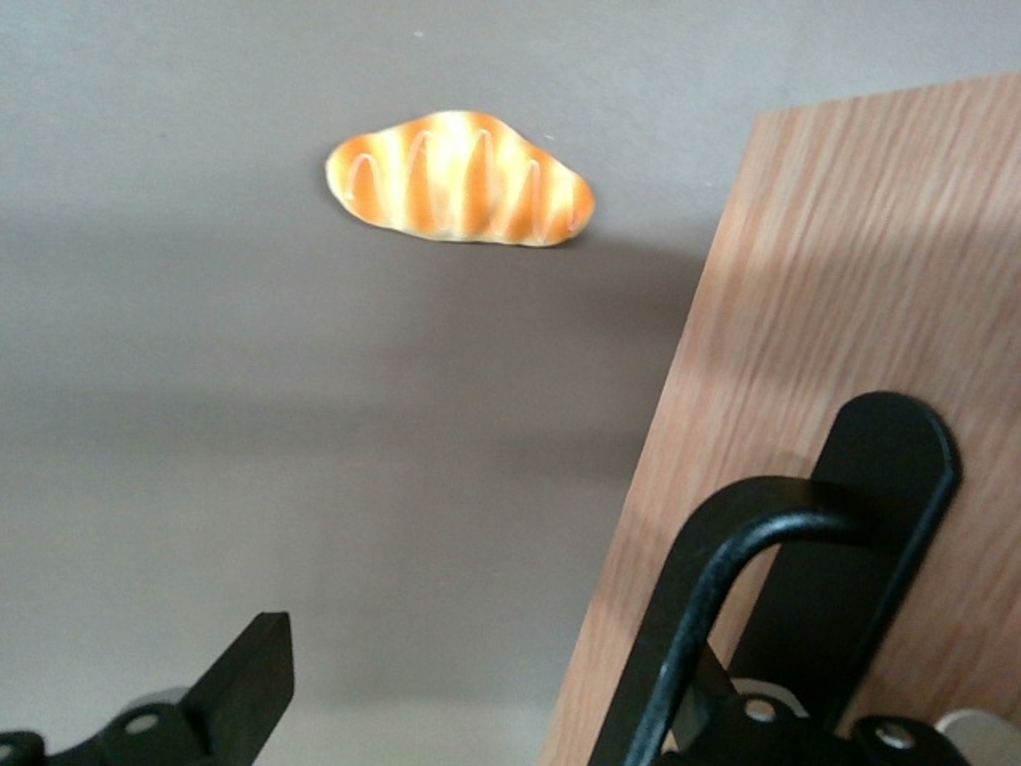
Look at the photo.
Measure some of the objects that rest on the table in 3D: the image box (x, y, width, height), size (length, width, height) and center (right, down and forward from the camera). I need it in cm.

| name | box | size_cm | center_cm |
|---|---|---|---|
| toy bread loaf | [325, 112, 270, 134] | [13.0, 5.9, 3.8] | [-2.3, -10.3, 31.4] |

